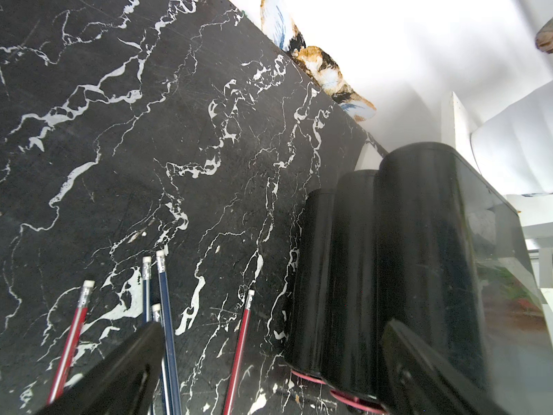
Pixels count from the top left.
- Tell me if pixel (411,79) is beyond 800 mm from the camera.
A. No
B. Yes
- A. No
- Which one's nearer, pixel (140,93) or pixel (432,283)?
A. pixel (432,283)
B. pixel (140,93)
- A. pixel (432,283)
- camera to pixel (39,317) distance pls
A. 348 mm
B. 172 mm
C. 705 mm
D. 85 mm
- B. 172 mm
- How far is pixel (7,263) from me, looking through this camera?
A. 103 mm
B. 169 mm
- B. 169 mm
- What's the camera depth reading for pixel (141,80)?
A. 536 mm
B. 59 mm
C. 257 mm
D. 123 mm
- C. 257 mm
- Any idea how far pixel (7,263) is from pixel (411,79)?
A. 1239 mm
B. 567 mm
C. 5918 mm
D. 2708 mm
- B. 567 mm
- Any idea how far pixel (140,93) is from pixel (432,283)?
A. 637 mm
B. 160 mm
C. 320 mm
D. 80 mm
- C. 320 mm
